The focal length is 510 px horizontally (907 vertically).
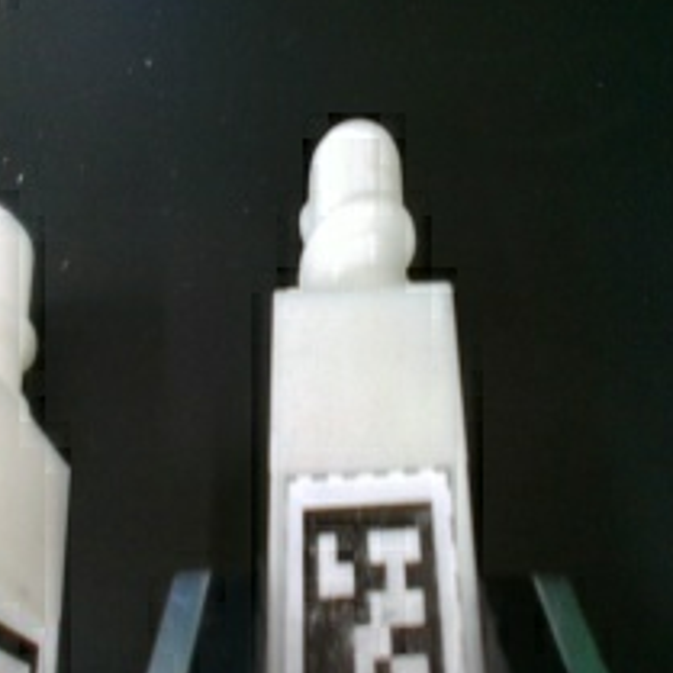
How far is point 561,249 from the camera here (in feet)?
0.41

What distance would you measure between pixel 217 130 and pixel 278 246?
27 millimetres

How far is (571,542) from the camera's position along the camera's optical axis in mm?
105

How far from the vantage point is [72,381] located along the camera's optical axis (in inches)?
4.53

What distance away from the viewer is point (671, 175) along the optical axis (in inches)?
5.12

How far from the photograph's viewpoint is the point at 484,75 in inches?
5.46

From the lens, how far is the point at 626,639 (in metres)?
0.10

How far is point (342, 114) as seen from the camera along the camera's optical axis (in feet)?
0.45

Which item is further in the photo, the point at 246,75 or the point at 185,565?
the point at 246,75

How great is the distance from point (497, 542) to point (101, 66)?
0.12 m

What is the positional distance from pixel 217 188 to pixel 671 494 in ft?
0.36

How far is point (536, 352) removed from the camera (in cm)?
11.7

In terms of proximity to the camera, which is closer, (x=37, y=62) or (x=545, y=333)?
(x=545, y=333)

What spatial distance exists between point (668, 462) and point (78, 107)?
151 millimetres

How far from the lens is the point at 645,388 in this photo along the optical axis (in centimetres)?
11.4

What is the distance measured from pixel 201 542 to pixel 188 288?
0.116 feet

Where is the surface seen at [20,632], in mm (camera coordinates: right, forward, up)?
(-54, 86, -28)

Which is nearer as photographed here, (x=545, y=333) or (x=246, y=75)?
(x=545, y=333)

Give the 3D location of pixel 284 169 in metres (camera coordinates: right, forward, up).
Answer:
(-0.013, 0.131, 0.024)

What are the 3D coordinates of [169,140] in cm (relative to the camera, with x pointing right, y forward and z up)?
(-4.4, 13.3, 2.9)

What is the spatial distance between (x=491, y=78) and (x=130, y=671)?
0.12 meters
